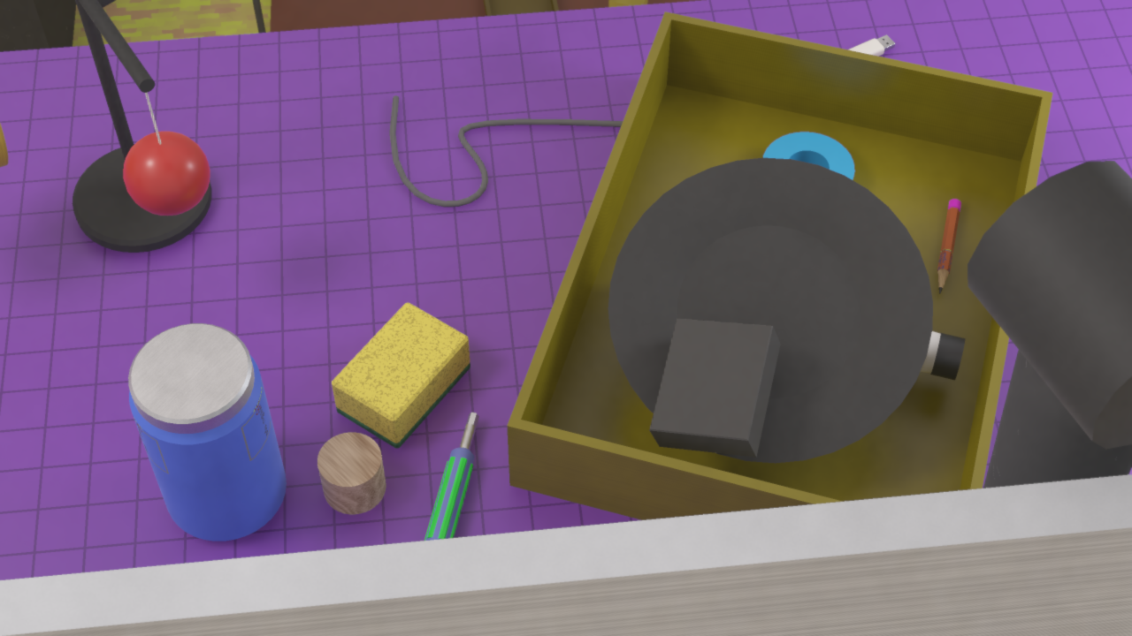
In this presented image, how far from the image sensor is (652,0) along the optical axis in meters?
2.739

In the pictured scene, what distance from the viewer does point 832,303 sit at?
1154 mm

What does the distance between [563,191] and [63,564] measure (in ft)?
1.514

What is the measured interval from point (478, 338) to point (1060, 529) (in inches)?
27.65

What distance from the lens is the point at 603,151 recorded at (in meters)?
1.337

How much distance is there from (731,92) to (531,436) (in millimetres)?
400

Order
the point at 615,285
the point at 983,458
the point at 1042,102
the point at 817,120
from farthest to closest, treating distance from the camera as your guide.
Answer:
the point at 817,120 → the point at 1042,102 → the point at 615,285 → the point at 983,458

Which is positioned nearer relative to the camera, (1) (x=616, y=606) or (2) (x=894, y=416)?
(1) (x=616, y=606)

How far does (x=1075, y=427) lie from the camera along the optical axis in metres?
0.601

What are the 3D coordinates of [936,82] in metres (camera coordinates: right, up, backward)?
(0.281, 0.178, -1.289)

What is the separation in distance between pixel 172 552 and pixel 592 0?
69.81 inches

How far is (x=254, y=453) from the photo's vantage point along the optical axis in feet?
3.503

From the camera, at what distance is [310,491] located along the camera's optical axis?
1.152 metres

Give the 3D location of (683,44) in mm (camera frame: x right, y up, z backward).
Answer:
(92, 215, -1335)

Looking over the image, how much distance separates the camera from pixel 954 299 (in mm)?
1247

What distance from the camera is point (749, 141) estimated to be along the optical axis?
1.339 metres

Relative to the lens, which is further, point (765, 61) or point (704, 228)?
point (765, 61)
